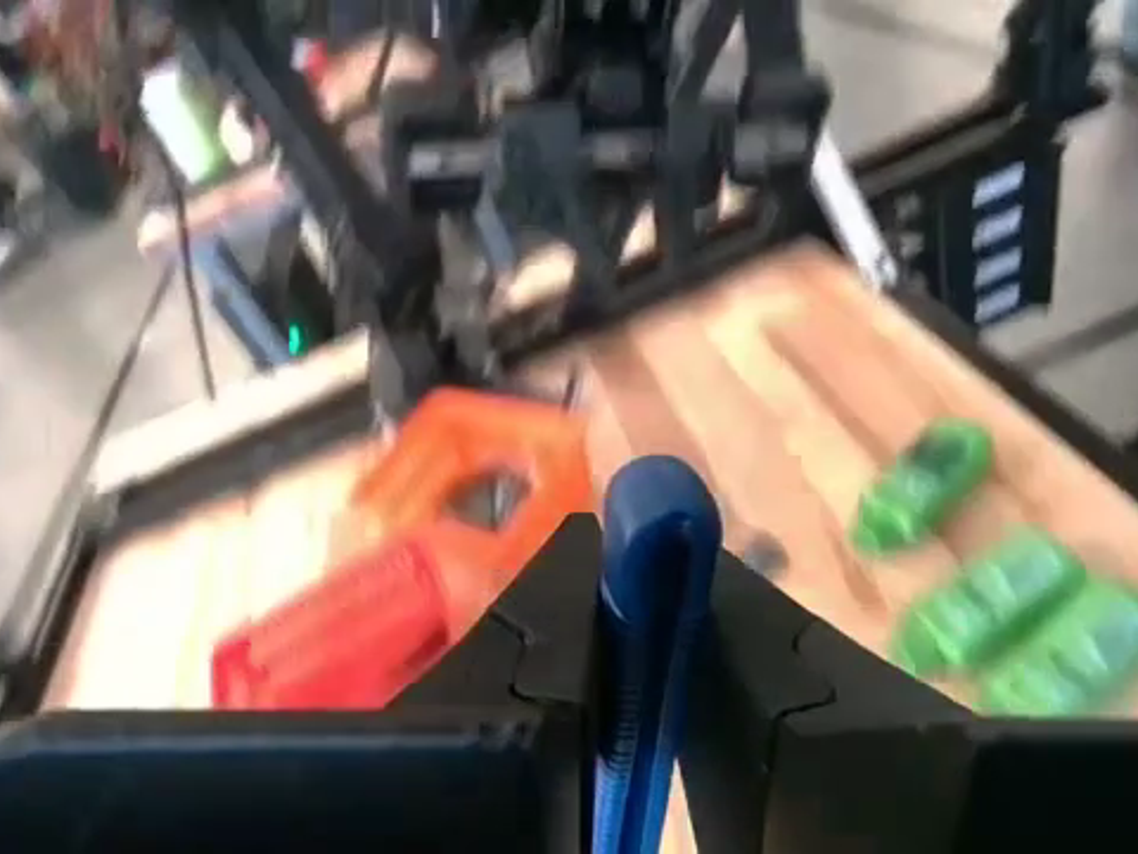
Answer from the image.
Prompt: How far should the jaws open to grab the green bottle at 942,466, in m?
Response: Just about 0.044 meters.

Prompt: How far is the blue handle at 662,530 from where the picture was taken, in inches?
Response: I'd say 3.0 inches.

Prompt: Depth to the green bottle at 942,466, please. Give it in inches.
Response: Looks like 18.2 inches.

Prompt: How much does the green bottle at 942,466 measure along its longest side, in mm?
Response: I'd guess 108 millimeters.

